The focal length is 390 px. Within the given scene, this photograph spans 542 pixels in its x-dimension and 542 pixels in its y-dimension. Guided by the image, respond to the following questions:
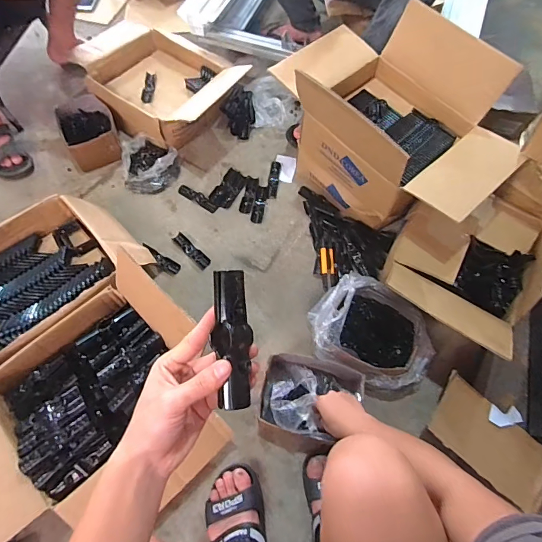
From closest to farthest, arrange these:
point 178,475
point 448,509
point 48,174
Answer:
point 448,509 < point 178,475 < point 48,174

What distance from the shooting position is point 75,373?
807 mm

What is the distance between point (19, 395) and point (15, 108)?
0.954 meters

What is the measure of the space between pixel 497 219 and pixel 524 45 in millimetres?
735

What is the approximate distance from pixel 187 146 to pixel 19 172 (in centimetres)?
49.8

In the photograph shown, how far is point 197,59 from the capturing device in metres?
1.219

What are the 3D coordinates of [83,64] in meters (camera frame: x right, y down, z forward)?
(-0.570, -0.626, 1.171)

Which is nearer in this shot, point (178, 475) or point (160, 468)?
point (160, 468)

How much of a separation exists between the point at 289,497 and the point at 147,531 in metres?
0.511

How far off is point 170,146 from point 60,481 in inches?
34.47

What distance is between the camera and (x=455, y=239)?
0.901 m

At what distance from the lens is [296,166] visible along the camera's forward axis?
1137 mm

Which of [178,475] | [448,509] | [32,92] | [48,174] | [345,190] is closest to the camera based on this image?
[448,509]

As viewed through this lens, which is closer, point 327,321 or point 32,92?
point 327,321

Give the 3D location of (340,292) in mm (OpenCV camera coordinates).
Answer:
(155, 48, 860)

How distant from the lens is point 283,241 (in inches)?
41.38

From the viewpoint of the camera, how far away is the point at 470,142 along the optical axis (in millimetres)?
881

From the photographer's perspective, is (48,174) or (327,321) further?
(48,174)

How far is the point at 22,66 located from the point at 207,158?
78.3cm

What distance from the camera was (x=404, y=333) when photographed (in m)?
0.881

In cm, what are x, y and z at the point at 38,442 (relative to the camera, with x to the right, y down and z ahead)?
(-40.5, 29.8, 67.2)

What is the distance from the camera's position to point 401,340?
0.878 m

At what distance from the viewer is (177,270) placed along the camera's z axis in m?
1.003
